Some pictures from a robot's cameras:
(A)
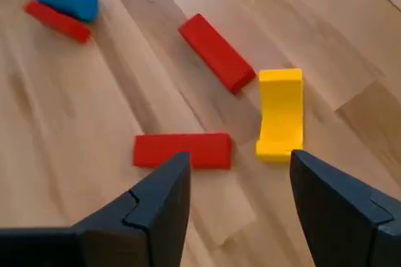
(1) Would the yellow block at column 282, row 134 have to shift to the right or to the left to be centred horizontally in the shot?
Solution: Left
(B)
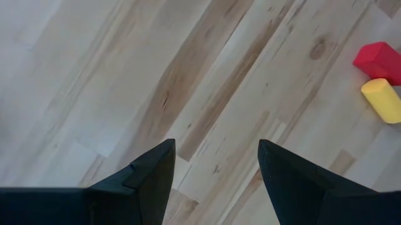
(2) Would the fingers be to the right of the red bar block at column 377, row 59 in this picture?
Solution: No
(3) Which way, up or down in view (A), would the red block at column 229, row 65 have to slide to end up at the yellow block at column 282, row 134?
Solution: Down
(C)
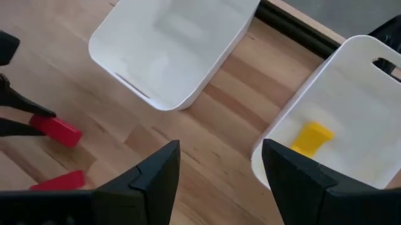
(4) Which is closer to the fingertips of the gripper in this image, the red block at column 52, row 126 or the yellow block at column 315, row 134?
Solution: The yellow block
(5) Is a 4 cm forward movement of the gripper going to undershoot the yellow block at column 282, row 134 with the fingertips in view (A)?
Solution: Yes
